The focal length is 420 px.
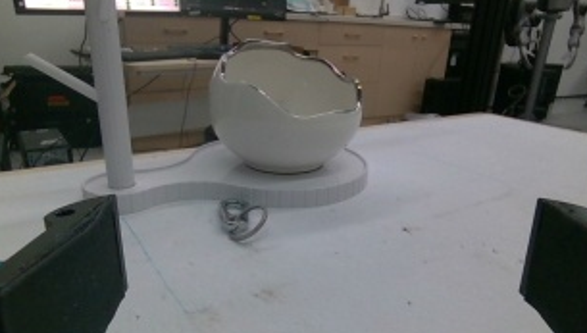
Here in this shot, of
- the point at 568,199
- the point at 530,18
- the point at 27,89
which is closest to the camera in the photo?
the point at 568,199

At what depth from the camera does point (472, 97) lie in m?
1.523

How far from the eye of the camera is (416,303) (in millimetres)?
221

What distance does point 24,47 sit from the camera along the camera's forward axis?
8.647 feet

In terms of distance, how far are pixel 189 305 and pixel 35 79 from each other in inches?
101.96

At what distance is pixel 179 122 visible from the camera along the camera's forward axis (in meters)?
2.042

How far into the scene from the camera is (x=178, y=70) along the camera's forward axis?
1.472 m

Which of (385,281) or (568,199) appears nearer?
(385,281)

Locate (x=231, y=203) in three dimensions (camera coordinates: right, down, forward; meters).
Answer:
(-0.049, 0.029, 0.327)

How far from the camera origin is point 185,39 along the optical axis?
7.946 ft

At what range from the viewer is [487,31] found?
1.460 metres

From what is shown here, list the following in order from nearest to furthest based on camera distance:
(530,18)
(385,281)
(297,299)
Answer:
(297,299) < (385,281) < (530,18)

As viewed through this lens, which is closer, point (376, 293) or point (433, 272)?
point (376, 293)

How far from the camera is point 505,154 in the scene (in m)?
0.509

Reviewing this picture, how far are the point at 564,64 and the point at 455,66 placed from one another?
1.306 meters

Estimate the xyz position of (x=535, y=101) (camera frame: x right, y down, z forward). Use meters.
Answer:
(2.241, -0.602, 3.956)

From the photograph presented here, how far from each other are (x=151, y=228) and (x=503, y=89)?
391.9 centimetres

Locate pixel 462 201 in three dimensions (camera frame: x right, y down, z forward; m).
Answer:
(0.145, 0.030, 0.361)

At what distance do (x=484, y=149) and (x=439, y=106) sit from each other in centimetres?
304.6

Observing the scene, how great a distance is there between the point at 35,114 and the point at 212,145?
2395 millimetres

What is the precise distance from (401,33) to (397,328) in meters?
3.390

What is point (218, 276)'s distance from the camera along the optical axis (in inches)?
9.20

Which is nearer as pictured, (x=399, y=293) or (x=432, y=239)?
(x=399, y=293)
